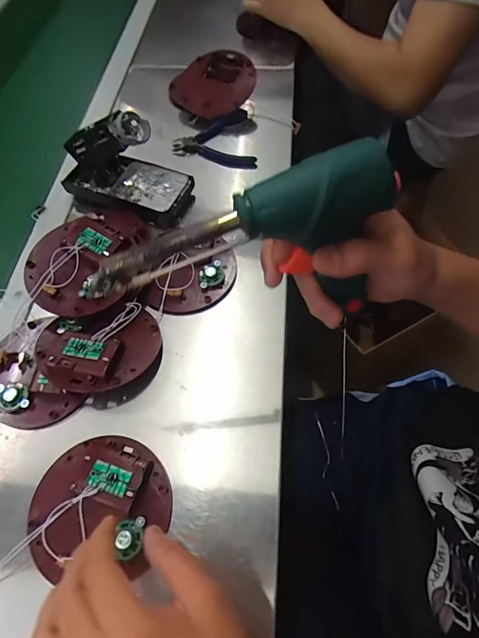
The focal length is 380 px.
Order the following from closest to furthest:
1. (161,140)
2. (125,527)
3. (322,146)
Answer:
(125,527) → (161,140) → (322,146)

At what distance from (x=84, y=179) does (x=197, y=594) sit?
1.753ft

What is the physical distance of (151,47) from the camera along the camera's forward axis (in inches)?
44.34

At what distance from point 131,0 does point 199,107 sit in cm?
70.2

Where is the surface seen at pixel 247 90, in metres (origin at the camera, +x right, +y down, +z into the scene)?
(0.013, -0.363, 0.611)

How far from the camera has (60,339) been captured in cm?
38.1

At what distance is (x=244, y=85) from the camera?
2.013ft

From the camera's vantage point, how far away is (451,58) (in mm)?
631

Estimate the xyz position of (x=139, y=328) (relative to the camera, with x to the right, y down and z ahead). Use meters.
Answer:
(-0.110, 0.010, 0.423)

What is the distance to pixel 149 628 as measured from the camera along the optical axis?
19.9 centimetres

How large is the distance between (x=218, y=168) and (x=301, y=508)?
491 mm

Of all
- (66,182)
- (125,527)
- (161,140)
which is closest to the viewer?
(125,527)

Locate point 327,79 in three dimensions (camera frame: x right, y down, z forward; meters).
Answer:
(0.173, -0.472, 0.757)

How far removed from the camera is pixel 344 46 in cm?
66.1

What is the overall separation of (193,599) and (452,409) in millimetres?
390

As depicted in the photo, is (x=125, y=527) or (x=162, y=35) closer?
(x=125, y=527)

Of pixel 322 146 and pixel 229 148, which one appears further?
pixel 322 146

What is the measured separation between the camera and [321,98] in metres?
0.796

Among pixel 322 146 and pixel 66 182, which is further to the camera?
pixel 322 146

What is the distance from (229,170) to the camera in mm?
581

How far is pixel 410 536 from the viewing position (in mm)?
453

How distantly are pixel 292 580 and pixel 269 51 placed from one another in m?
0.885

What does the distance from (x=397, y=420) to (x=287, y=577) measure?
0.230 m
